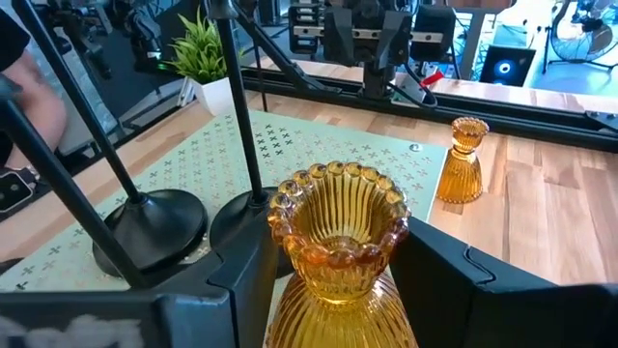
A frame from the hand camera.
fingertips to the tall black holder at pixel <157, 223> under 30 centimeters?

Yes

Which side would I find the black stem at pixel <15, 125> on relative to my fingers, left or right?

Left

Homework: in the wrist camera image, how far above or below the gripper axis is the black stem at pixel <15, 125>? No need to be exact.

Up by 4 centimeters

